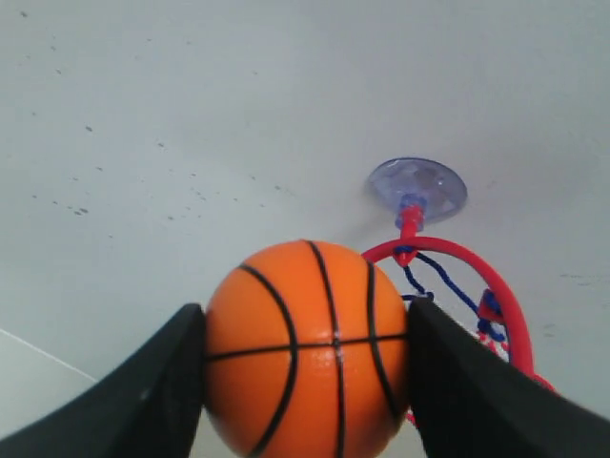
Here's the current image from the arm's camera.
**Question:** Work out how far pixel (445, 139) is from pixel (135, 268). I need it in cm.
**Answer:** Straight-line distance, pixel (445, 139) to pixel (135, 268): 25.2 centimeters.

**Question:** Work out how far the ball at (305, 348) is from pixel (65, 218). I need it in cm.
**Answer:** Straight-line distance, the ball at (305, 348) to pixel (65, 218): 26.9 centimeters.

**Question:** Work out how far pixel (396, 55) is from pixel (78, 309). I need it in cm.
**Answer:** Straight-line distance, pixel (396, 55) to pixel (78, 309): 42.6 centimeters.

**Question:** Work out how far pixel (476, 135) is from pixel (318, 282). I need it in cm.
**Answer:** Straight-line distance, pixel (476, 135) to pixel (318, 282): 9.5 centimeters.

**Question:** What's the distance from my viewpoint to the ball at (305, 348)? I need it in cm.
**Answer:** From the viewpoint of this photo, the ball at (305, 348) is 9.6 centimeters away.

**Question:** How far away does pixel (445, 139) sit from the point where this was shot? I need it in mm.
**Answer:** Pixel (445, 139) sits 172 millimeters from the camera.

